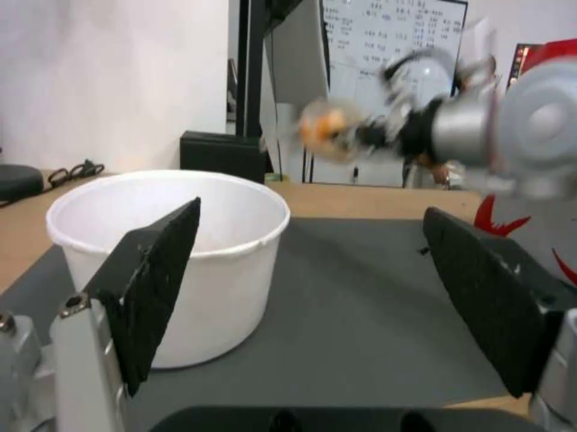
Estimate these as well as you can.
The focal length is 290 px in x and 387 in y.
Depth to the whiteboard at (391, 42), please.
approx. 288.8 cm
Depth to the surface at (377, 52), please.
approx. 287.9 cm
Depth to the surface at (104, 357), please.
approx. 6.7 cm
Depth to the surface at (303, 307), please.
approx. 36.0 cm
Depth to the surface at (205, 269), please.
approx. 24.2 cm
